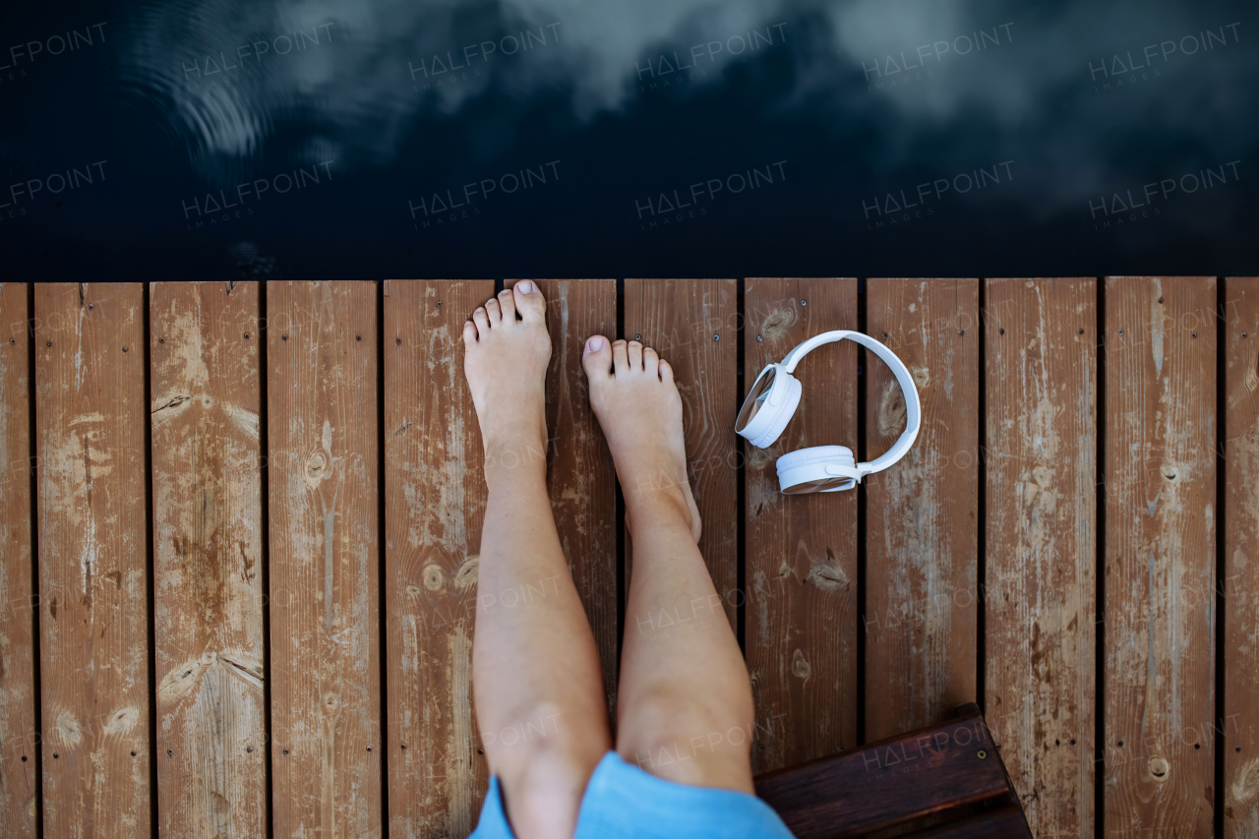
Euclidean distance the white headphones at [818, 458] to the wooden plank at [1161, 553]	15.8 inches
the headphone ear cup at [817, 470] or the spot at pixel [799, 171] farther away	The spot at pixel [799, 171]
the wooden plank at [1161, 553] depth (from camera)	30.3 inches
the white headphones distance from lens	28.1 inches
